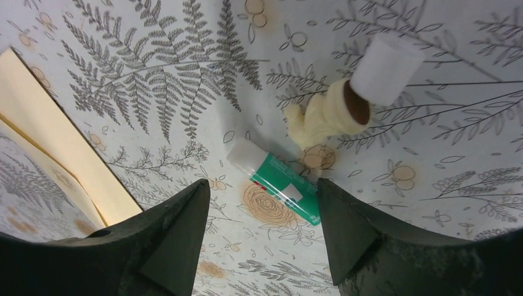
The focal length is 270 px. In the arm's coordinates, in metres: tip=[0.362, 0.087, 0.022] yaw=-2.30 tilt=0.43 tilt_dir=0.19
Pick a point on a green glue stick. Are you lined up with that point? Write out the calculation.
Green glue stick: pixel (273, 176)
Going straight down, the gripper lands at: (263, 182)
Gap right in the picture ≈ 0.004 m
Gap up in the picture ≈ 0.004 m
Picture right, in the arm's axes = (cos(yaw), sin(yaw)) = (cos(-2.30), sin(-2.30)) = (-0.666, -0.746)
Picture up, in the arm's axes = (-sin(yaw), cos(yaw)) = (0.746, -0.666)
Move = gap right * picture right + gap up * picture up = 0.004 * (-0.666, -0.746) + 0.004 * (0.746, -0.666) = (0.000, -0.006) m
Goal = tip + move = (0.362, 0.087) + (0.000, -0.006) = (0.362, 0.081) m
Length of the move = sqrt(0.000^2 + (-0.006)^2) = 0.006 m
Lined up (within 0.02 m)? 0.006 < 0.02, so yes
